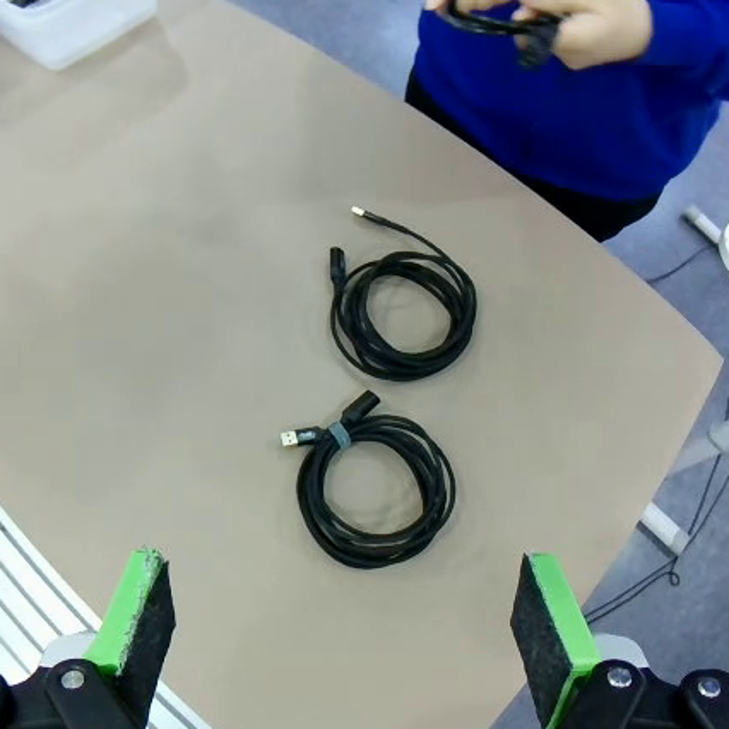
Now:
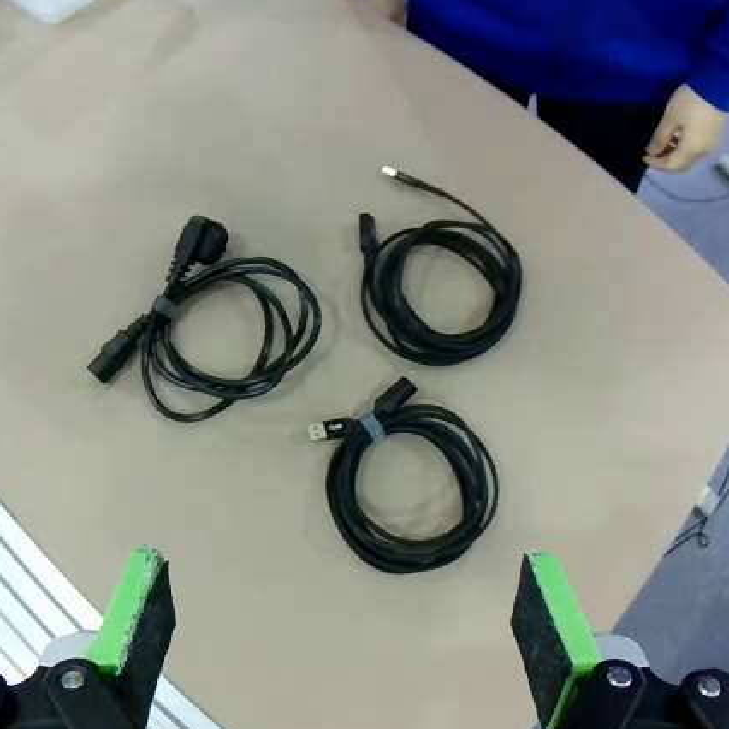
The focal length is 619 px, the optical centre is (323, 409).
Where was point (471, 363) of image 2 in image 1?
[430, 379]
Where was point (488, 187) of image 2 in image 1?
[447, 225]
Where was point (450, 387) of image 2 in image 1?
[411, 400]
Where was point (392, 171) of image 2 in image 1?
[360, 211]
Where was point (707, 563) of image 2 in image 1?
[679, 602]
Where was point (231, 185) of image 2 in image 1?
[215, 222]
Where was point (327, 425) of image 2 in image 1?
[299, 433]
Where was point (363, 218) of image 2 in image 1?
[333, 251]
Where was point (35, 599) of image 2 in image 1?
[20, 608]
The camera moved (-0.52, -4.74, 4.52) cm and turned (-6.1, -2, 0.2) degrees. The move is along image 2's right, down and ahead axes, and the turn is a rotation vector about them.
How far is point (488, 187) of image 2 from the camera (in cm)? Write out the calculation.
Match in image 1: (447, 225)
Lens distortion: too large to triangulate
Depth ≈ 53.0 cm
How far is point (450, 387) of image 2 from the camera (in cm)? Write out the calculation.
Match in image 1: (411, 400)
Lens distortion: small
Corrected for the turn = (411, 400) rotated by (6.1, 2, -0.2) degrees = (434, 333)
Shift in y = 333 - 387 = -54 px
Pixels from centre = 333 - 409 = -76 px
Depth = (focal length * move down - pixels from centre * move ahead) / shift = (619 * (-4.74) - (-76) * 4.52) / (-54) = (-2934.06 - (-343.52)) / (-54) = -2590.54 / (-54) = 48.0 cm
